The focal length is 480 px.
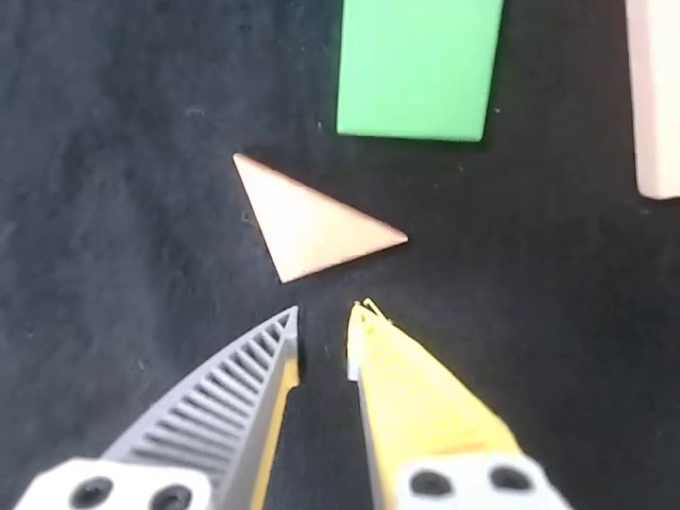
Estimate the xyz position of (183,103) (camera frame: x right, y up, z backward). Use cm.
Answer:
(-3.8, 3.8, -12.6)

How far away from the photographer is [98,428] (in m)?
0.16

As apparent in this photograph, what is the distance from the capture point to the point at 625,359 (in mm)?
147

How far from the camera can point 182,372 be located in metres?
0.15

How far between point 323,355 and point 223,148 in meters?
0.07

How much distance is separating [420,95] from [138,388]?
0.391 feet

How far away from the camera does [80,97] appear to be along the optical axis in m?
0.12

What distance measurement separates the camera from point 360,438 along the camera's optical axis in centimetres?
15.6

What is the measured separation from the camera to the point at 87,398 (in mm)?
152

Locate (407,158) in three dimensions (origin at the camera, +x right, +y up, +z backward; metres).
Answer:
(0.021, 0.024, -0.130)

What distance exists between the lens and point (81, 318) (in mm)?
144

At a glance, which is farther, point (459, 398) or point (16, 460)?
point (16, 460)

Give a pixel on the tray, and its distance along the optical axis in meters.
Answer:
[659,96], 0.120 meters

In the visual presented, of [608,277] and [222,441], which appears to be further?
[608,277]

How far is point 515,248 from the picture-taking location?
13.7cm

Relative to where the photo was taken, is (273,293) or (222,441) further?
(273,293)

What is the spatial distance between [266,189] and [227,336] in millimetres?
48

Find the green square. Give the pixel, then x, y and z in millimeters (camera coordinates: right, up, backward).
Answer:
(417, 66), at (21, 43, -115)

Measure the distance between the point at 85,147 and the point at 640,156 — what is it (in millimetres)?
146

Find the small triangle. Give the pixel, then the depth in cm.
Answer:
(313, 225), 12.9 cm
